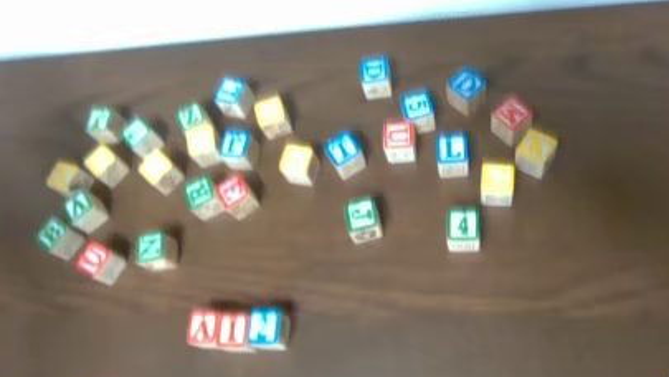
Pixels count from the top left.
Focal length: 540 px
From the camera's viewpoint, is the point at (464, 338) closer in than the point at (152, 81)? Yes
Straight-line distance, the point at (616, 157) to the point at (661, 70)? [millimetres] 118 millimeters
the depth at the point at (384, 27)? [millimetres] 652 millimeters
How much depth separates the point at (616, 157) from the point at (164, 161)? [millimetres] 88 millimeters
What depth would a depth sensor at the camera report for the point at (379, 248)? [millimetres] 531 millimeters
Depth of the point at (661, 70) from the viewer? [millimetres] 543 millimeters
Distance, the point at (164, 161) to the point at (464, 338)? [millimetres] 367 millimeters
